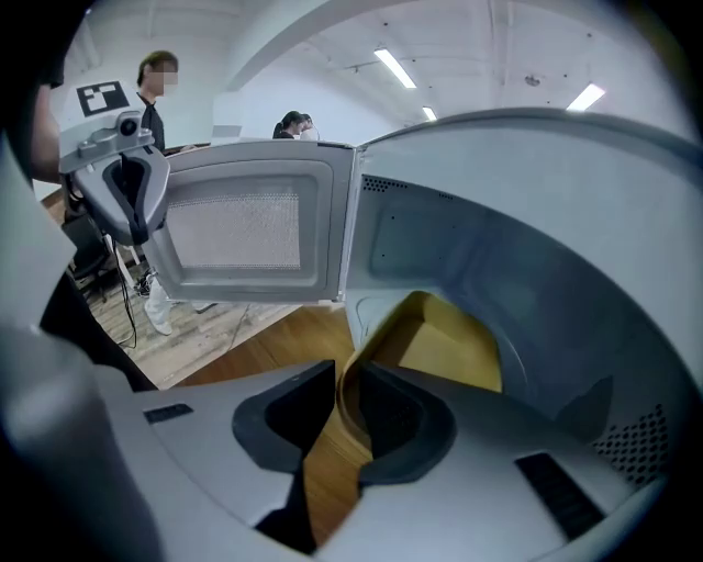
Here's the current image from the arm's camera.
Need the farther of the spot at (277,358) and the yellow container near (452,351) from the camera.
(A) the yellow container near (452,351)
(B) the spot at (277,358)
B
Depth reading at the spot at (202,243)?
(A) 20 centimetres
(B) 9 centimetres
(C) 2 centimetres
(D) 4 centimetres
A
What's the depth to the spot at (325,239)?
(A) 58 centimetres
(B) 23 centimetres
(C) 92 centimetres
(D) 37 centimetres
B
Which would the camera see as farther away: the spot at (307,233) or the spot at (326,184)?
(A) the spot at (307,233)
(B) the spot at (326,184)
A
Farther one, the spot at (503,303) or the spot at (235,359)?
(A) the spot at (235,359)
(B) the spot at (503,303)
B
Between the yellow container near (452,351) and the spot at (325,239), what's the distance?
(A) 11 centimetres
(B) 22 centimetres
(C) 6 centimetres
(D) 42 centimetres
B
I want to know how far the spot at (235,359) is from the spot at (277,358).
(A) 10 centimetres
(B) 16 centimetres
(C) 6 centimetres
C
